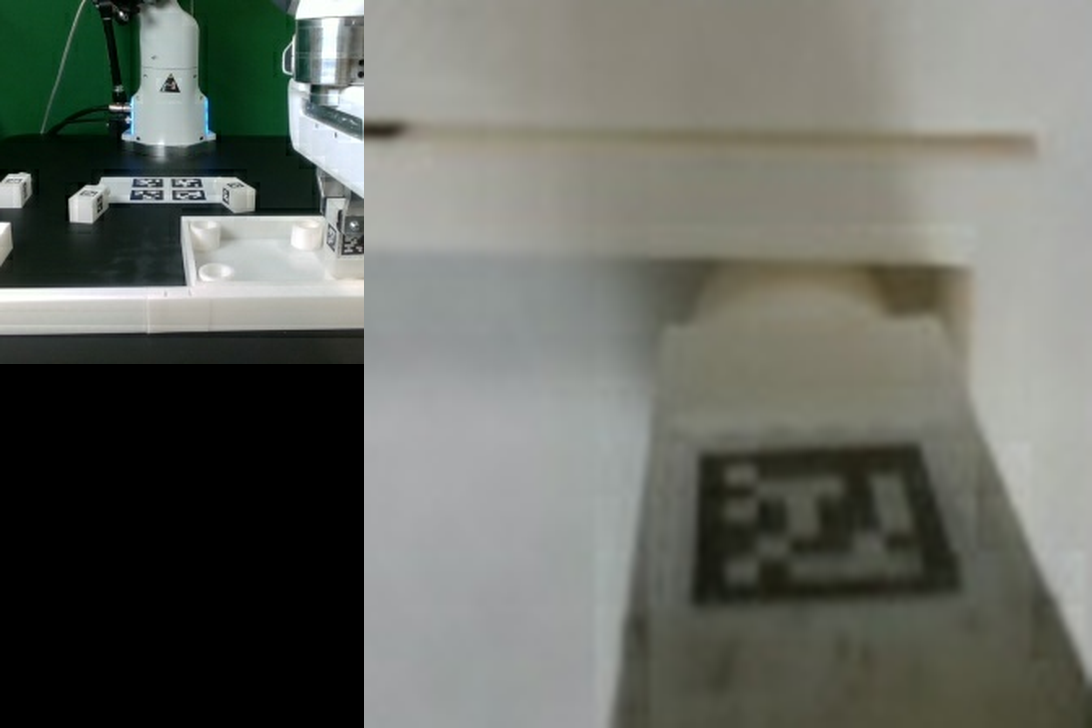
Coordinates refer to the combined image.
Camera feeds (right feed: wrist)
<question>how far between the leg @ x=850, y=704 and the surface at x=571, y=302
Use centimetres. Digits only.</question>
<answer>8.5</answer>
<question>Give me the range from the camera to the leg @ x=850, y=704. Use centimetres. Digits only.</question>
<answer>6.5</answer>
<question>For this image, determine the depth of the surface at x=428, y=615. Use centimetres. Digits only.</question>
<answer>15.1</answer>
